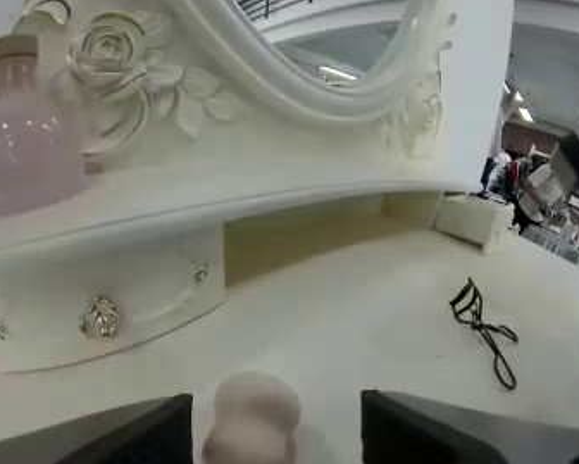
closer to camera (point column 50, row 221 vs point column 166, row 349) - Point column 50, row 221
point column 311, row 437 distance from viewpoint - 4.3 inches
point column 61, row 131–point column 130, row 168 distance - 2.6 inches
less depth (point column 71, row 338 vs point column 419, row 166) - Point column 71, row 338
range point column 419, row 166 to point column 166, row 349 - 22.0 inches
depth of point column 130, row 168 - 8.4 inches
